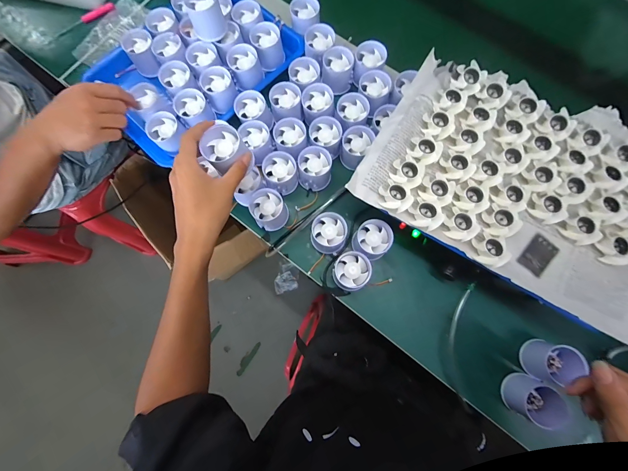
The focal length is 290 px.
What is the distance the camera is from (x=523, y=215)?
37.6cm

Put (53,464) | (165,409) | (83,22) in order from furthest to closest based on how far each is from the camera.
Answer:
(53,464)
(83,22)
(165,409)

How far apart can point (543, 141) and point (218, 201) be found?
43.1 cm

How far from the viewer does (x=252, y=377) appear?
1107 mm

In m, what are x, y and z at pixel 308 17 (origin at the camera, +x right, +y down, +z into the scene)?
(-0.009, -0.389, 0.508)

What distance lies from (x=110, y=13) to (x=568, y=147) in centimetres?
82.6

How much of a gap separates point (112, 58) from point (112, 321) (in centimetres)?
173.5

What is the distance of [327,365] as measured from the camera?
538 mm

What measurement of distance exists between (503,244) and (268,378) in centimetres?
101.4

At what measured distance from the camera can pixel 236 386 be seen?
1.09m

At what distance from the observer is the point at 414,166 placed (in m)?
0.38

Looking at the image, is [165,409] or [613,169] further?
[613,169]

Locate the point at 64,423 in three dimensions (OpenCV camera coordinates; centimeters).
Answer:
(-116.9, 88.2, 133.7)

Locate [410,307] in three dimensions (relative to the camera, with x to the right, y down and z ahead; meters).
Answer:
(0.150, 0.113, 0.445)

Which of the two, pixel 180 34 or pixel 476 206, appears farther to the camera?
pixel 180 34

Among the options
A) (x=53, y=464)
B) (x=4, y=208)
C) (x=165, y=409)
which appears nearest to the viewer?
(x=165, y=409)

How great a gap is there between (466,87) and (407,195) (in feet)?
0.61

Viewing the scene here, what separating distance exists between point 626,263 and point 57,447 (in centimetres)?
205.8

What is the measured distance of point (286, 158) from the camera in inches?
17.60

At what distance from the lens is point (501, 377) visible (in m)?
0.42

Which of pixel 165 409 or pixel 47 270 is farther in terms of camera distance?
pixel 47 270

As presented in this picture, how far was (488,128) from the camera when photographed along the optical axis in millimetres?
390

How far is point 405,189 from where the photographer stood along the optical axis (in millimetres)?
372
